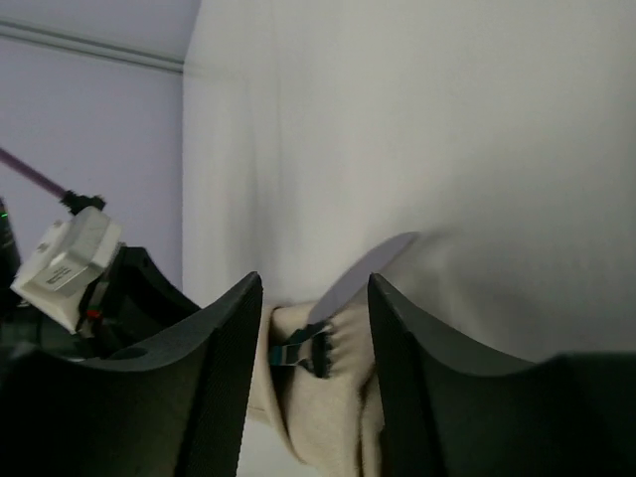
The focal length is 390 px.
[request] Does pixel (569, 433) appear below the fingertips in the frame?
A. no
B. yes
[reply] B
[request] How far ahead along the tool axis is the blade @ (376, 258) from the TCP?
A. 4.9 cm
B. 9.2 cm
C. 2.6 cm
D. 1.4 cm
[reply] C
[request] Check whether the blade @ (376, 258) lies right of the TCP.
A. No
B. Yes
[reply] B
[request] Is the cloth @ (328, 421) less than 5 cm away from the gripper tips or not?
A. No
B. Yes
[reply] A
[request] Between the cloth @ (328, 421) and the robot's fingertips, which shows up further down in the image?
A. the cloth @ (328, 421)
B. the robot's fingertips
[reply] A
